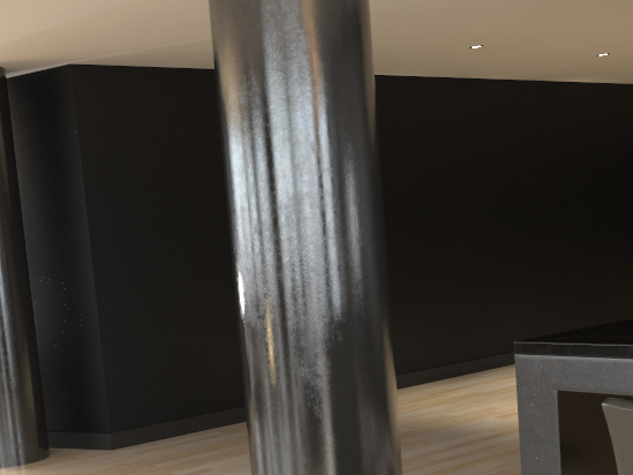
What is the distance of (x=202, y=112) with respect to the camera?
7870 millimetres

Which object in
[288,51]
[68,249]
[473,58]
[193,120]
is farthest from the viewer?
[473,58]

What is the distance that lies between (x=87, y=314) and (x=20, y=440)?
1.02m

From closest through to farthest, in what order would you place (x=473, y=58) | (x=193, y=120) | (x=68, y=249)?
(x=68, y=249)
(x=193, y=120)
(x=473, y=58)

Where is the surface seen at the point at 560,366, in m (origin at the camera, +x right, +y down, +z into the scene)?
(0.60, 0.32, 2.54)

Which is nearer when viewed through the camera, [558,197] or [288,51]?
[288,51]

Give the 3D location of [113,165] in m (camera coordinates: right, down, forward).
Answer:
(-1.45, -0.51, 7.35)

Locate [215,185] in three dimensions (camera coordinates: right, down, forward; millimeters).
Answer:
(-781, -397, 7905)

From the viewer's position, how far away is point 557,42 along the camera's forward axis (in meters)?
8.37

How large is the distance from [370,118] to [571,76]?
718 cm

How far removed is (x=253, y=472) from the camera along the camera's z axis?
374 cm

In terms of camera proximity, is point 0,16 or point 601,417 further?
point 0,16

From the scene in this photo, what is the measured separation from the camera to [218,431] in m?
7.58

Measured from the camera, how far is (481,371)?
9.71 meters

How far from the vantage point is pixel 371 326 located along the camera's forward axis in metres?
3.63

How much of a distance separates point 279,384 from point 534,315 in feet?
23.5

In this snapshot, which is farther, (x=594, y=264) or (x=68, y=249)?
(x=594, y=264)

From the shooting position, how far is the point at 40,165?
7.36 m

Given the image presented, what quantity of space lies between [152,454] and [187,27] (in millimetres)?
2829

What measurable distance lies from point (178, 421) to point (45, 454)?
1.03 meters

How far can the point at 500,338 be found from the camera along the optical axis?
9.96 meters

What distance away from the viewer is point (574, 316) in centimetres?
1070

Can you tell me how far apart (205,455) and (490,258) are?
4194mm
